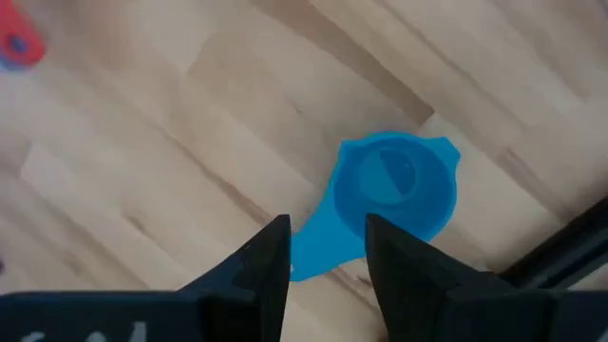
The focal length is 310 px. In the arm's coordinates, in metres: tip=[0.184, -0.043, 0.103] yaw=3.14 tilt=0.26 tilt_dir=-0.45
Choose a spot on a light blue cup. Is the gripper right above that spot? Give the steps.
Light blue cup: at (393, 177)
Spot straight below the gripper: (352, 167)
Gap right in the picture ≈ 0.026 m
Gap up in the picture ≈ -0.010 m
Picture right, in the arm's axes = (cos(yaw), sin(yaw)) = (cos(3.14), sin(3.14)) = (-1.000, 0.002)
Picture up, in the arm's axes = (-sin(yaw), cos(yaw)) = (-0.002, -1.000)
Move = gap right × picture right + gap up × picture up = 0.026 × (-1.000, 0.002) + (-0.010) × (-0.002, -1.000) = (-0.026, 0.010) m
Goal = tip + move = (0.184, -0.043) + (-0.026, 0.010) = (0.158, -0.033) m
Distance to move = √((-0.026)² + 0.010²) = 0.028 m
Lined up (within 0.02 m)? 0.028 ≥ 0.02, so no
